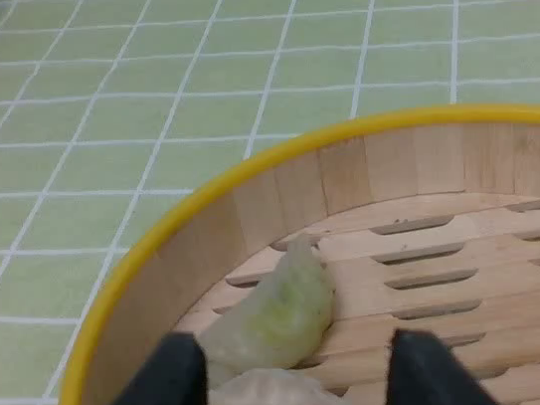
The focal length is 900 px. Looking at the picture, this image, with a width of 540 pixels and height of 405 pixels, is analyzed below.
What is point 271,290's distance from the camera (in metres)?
0.325

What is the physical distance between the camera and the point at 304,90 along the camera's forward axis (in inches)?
18.28

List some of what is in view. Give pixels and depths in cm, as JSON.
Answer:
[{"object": "steamer", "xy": [481, 159], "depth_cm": 37.4}]

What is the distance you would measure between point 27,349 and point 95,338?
0.062 metres

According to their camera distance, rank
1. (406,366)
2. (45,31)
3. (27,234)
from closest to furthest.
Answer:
(406,366)
(27,234)
(45,31)

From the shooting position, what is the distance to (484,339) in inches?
12.59

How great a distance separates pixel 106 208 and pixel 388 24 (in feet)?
0.641

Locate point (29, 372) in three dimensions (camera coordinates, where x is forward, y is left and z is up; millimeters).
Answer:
(343, 91, -64)

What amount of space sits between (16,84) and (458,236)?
0.278 m

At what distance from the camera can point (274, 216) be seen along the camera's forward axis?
14.63 inches

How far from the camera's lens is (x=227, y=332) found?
0.316m

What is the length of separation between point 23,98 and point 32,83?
16 millimetres

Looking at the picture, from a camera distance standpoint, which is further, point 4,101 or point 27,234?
point 4,101

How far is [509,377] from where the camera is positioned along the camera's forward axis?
1.004 ft

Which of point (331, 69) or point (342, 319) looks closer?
point (342, 319)

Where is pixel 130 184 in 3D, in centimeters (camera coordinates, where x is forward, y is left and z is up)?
(42.4, 6.6, 0.9)

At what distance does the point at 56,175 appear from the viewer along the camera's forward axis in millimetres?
438

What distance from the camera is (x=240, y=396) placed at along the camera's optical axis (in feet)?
0.892
